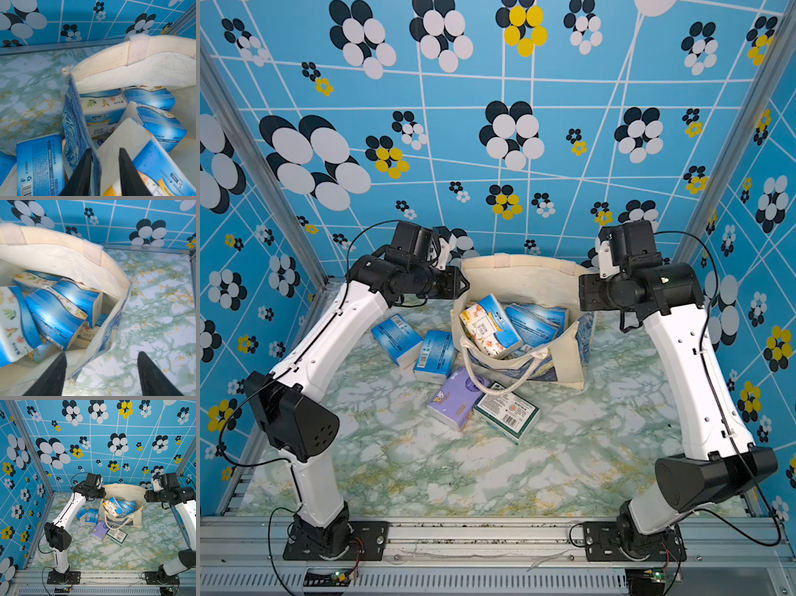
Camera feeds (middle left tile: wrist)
Pointing the fingers straight at the canvas bag at (47,256) calls for a shift of 10.5 cm to the left and 5.7 cm up.
The distance from the camera to the canvas bag at (47,256) is 21.6 cm.
The separation between the fingertips and the tissues at (53,310) measures 17.3 cm.
